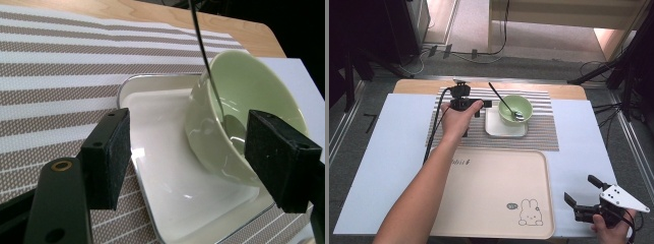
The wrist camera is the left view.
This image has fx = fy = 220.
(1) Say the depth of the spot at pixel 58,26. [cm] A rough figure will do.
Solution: 21
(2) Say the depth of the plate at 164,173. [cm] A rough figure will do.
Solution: 18
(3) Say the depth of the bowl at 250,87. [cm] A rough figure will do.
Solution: 23
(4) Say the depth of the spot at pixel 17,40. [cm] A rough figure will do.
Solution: 18
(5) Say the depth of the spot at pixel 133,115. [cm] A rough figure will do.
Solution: 19
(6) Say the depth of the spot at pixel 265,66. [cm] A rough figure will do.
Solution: 21
